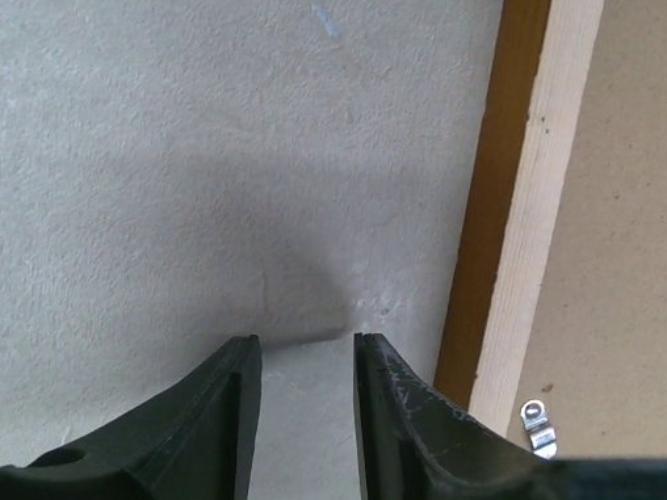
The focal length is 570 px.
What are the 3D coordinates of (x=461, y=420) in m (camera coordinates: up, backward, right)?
(-0.027, -0.088, 0.020)

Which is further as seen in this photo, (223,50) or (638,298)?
(638,298)

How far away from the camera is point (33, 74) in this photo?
11.8 cm

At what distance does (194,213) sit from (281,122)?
30 mm

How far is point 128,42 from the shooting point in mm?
121

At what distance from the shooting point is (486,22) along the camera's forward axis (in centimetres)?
14.3

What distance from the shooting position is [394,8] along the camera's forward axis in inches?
5.31

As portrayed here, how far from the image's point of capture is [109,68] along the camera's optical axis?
12.2cm

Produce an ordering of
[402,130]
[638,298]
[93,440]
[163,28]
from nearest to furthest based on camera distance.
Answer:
[93,440] → [163,28] → [402,130] → [638,298]

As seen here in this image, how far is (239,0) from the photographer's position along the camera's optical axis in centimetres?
12.5

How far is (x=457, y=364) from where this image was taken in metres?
0.16

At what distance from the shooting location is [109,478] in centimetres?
5.7

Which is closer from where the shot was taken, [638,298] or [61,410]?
[61,410]

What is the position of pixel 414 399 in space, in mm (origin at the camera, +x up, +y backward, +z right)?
(-26, -96, 14)

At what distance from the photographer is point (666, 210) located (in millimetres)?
178

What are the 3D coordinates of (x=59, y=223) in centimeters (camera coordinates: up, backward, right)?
(0.6, -12.8, -6.2)

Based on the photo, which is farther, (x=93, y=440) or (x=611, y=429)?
(x=611, y=429)

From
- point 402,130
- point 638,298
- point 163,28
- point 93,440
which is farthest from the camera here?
point 638,298

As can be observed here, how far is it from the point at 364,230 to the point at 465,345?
0.04 metres

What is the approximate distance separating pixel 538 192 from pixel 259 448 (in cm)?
10.4

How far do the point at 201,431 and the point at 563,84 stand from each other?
112mm

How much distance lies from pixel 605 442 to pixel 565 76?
13.8cm

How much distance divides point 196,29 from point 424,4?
0.181ft
